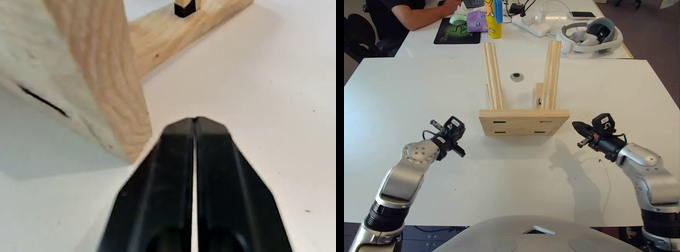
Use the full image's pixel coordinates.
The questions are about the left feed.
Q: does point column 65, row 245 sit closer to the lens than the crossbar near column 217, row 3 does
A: yes
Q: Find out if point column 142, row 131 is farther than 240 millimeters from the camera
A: no
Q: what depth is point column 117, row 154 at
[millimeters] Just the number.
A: 149
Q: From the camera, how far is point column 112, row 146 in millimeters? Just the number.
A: 141
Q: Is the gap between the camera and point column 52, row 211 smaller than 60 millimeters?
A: no
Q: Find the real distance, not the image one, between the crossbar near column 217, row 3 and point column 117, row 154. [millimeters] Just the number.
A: 164
